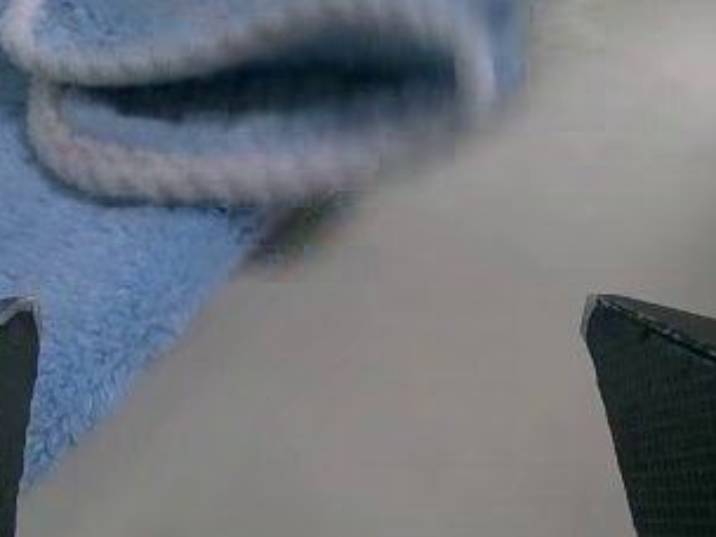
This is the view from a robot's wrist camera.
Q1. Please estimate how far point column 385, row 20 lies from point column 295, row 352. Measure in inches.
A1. Around 2.6 inches.

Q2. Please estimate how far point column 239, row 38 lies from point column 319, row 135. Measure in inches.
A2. Around 1.0 inches.

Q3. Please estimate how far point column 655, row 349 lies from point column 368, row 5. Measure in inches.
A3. Around 4.3 inches.

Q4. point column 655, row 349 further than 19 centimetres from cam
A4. No.

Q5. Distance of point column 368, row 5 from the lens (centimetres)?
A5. Around 18.1 centimetres.

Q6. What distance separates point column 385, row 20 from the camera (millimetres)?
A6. Around 182 millimetres.

